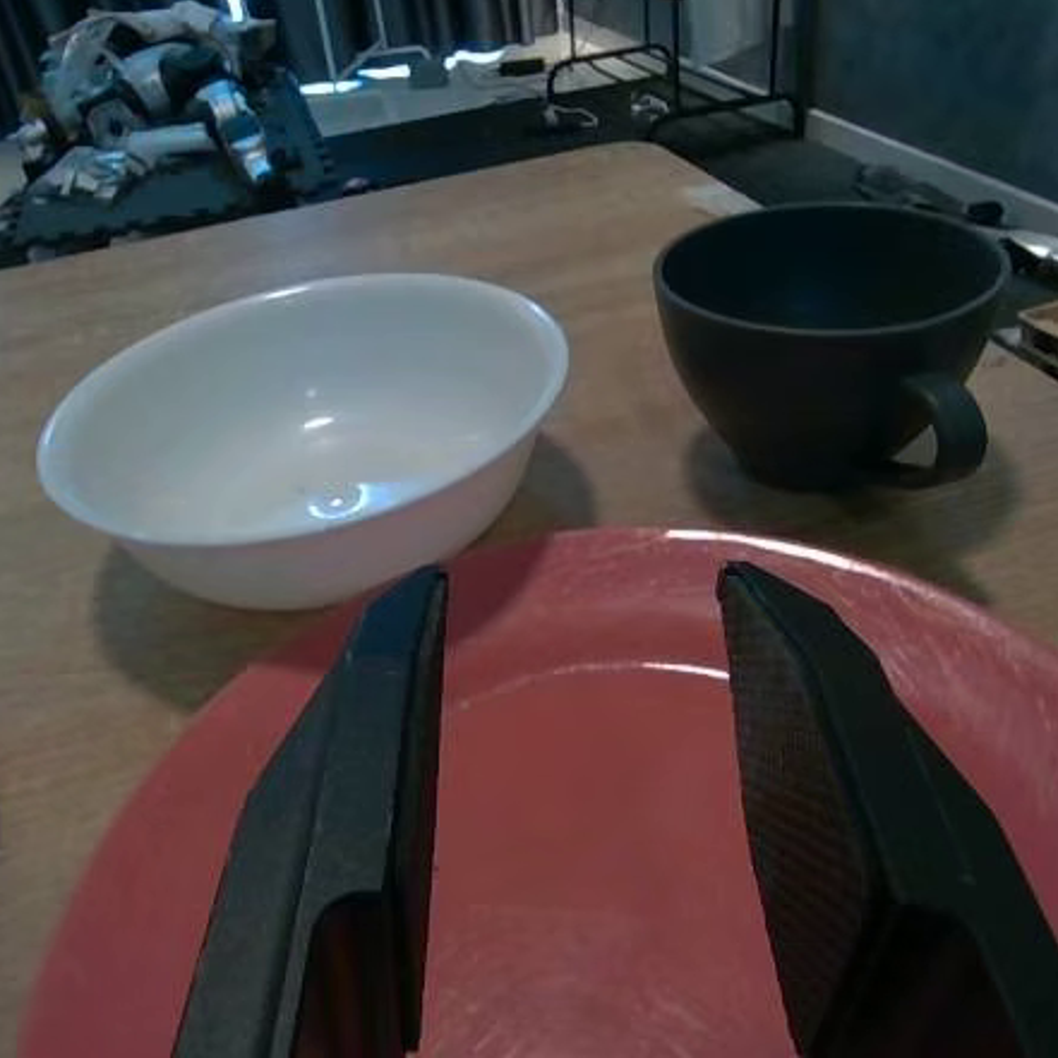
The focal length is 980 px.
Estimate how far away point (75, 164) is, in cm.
154.4
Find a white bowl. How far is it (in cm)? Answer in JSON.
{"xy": [308, 421], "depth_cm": 34.4}
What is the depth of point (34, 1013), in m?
0.173
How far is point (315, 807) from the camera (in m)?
0.071
